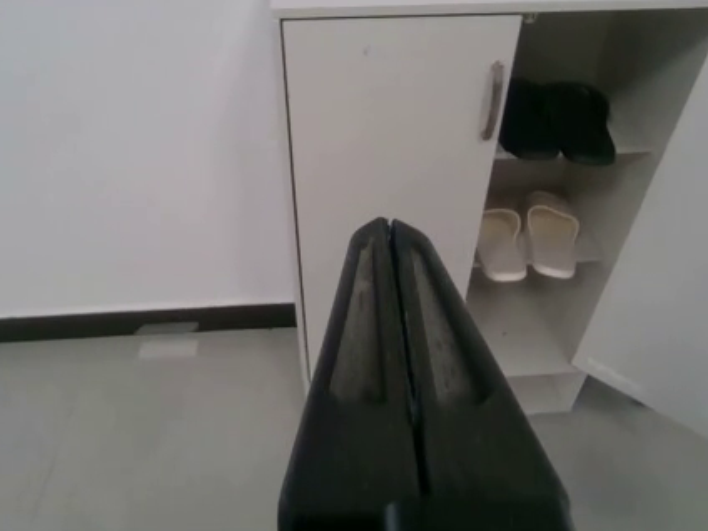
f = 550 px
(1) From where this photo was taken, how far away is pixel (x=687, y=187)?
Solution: 82.7 cm
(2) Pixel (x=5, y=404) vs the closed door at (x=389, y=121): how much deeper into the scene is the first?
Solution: 49.0 cm
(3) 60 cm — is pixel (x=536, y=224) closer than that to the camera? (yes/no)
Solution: no
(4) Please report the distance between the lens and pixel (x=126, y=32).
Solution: 86.8 cm
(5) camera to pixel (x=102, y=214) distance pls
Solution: 110.4 cm
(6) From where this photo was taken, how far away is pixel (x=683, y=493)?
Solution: 110.7 cm
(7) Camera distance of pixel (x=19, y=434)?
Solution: 114.6 cm
